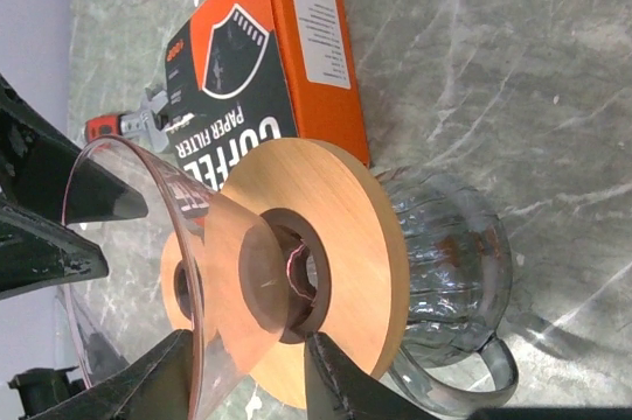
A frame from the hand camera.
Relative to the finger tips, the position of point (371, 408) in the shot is lower.
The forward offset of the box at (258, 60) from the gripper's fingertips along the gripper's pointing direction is 20 centimetres.
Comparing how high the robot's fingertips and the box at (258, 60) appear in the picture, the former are lower.
